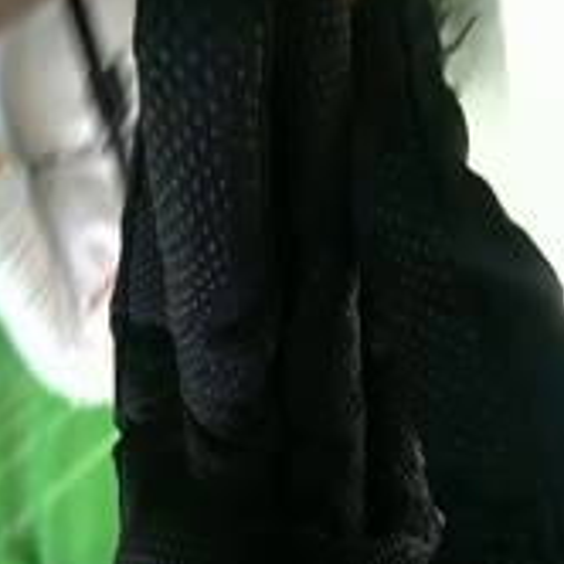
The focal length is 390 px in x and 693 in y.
Seen from the camera, which is farther off, the point at (25, 1) or the point at (8, 389)?
[A] the point at (8, 389) [B] the point at (25, 1)
A
Given 230 centimeters, is the point at (1, 456) nearer the camera than that?
[A] No [B] Yes
B
Work out which of the point at (66, 501) and the point at (69, 310) is closer to the camera.
[A] the point at (66, 501) [B] the point at (69, 310)
B
Need depth of the point at (69, 86) from the camera.
[A] 58.7 centimeters [B] 257.7 centimeters [C] 28.0 centimeters [D] 123.0 centimeters
A
